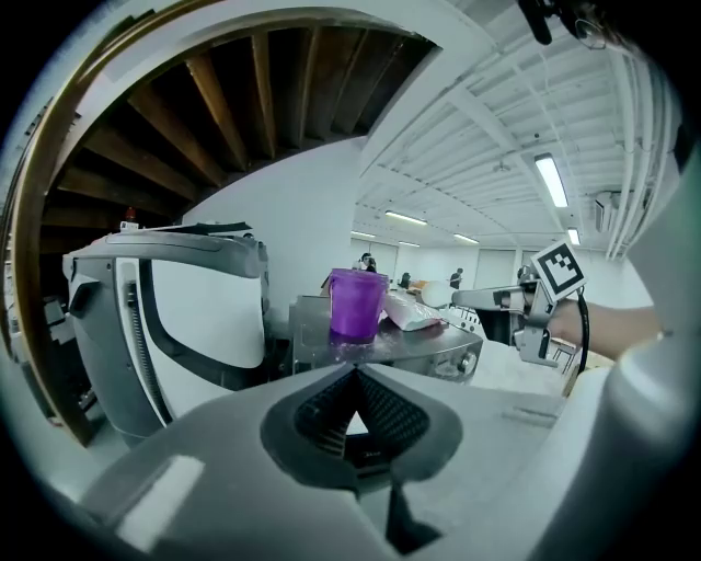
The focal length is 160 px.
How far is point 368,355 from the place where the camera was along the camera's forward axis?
1.099ft

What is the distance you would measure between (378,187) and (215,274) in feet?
10.788

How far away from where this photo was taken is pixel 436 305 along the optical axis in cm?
26.2

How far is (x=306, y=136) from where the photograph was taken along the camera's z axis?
4.165 ft

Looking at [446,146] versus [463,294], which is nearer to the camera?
[463,294]

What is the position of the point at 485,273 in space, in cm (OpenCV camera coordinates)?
(500.3, -34.4, 519.0)

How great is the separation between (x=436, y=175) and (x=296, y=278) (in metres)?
2.570

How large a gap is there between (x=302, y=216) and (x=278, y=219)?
238 millimetres

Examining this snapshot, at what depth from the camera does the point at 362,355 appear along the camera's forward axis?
332mm

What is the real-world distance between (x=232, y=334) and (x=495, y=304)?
0.566 meters

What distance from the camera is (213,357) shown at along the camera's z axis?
0.335 metres

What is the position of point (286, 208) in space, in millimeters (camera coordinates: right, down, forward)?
(-628, -711, 1452)

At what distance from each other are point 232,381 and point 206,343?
13.8 cm

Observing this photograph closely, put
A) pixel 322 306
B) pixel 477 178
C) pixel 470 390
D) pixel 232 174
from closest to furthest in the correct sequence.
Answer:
pixel 470 390 → pixel 322 306 → pixel 232 174 → pixel 477 178

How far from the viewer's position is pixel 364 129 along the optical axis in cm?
143.1

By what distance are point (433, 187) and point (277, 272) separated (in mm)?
2904

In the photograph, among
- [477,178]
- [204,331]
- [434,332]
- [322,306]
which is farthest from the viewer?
[477,178]

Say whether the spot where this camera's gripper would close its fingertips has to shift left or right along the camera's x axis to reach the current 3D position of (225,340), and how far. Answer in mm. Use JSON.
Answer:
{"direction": "left", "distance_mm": 344}

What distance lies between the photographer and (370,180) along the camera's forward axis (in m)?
2.619

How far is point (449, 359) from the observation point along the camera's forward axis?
38.7 centimetres

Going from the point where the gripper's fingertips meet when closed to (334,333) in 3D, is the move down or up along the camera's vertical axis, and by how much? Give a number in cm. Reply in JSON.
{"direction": "down", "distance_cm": 8.2}

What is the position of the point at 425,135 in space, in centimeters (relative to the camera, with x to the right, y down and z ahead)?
(82.4, -165.0, 139.4)

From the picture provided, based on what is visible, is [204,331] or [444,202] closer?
[204,331]

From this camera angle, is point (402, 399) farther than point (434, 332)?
No

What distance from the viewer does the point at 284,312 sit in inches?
67.13

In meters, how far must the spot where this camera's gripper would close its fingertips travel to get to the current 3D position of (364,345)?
0.285

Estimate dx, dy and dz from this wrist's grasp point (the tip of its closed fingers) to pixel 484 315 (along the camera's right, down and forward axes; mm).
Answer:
(196, -4, 101)
